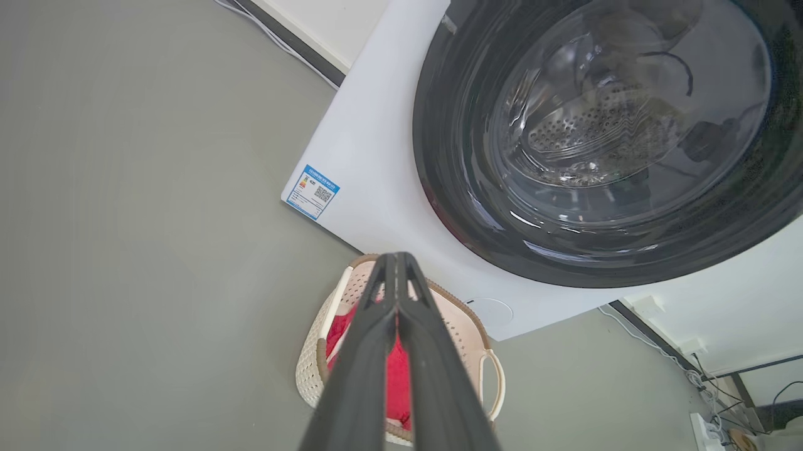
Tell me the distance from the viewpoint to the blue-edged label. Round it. Its depth is about 53 centimeters.
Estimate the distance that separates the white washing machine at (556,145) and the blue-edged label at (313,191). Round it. ~39 centimeters
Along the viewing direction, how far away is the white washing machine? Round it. 40 centimeters.
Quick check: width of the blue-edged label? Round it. Best guess: 6 centimeters.
